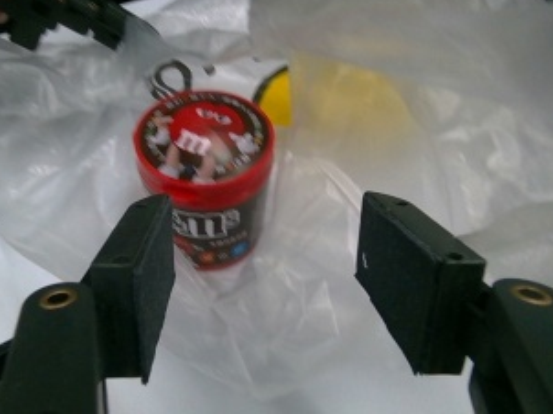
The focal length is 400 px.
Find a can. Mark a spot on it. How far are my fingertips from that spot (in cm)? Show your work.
Where the fingertips would meet: at (263, 217), depth ~ 11.2 cm
Can: at (204, 134), depth ~ 17.8 cm
Forward = object depth - fingertip depth = 17.8 - 11.2 = 6.6 cm
Right of the fingertips ~ -2.1 cm
Down from the fingertips ~ -3.3 cm
Straight-line distance = sqrt(forward**2 + right**2 + down**2) = sqrt(6.6**2 + (-2.1)**2 + (-3.3)**2) = 7.7 cm
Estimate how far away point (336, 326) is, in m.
0.200
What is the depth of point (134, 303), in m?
0.070
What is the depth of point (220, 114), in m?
0.186
